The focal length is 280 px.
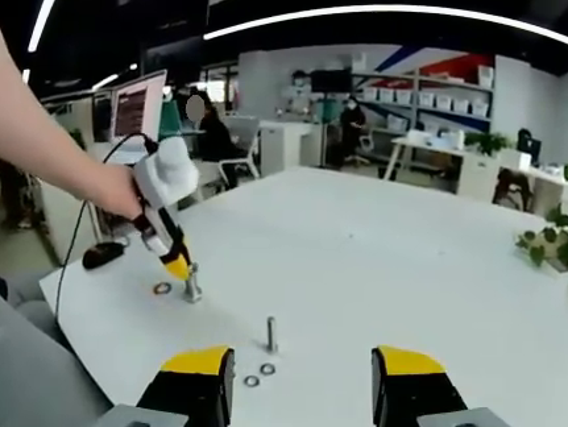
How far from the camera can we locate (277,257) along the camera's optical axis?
1.815ft

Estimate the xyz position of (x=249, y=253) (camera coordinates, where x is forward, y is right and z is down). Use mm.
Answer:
(571, -71, 83)

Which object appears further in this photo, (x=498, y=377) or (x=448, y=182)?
(x=448, y=182)

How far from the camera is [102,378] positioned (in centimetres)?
25.6

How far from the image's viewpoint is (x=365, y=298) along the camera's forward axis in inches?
16.91

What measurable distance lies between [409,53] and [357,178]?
4917 millimetres

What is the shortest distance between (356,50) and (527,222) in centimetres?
535.0

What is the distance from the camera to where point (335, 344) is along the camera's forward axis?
34.0 cm

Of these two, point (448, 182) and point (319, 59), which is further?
point (319, 59)

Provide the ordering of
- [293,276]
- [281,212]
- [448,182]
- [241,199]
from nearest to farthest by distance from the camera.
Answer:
[293,276], [281,212], [241,199], [448,182]

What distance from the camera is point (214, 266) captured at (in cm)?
52.2

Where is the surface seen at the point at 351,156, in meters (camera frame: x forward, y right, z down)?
(4.596, 1.137, -0.983)

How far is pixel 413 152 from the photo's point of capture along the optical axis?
4.422 meters

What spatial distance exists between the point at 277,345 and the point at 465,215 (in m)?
0.780

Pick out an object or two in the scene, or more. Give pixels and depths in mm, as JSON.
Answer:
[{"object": "threaded stud", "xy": [193, 286], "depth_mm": 416}]

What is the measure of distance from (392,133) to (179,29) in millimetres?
4989

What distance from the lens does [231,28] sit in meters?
4.314

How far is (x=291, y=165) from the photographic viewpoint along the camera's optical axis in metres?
3.814
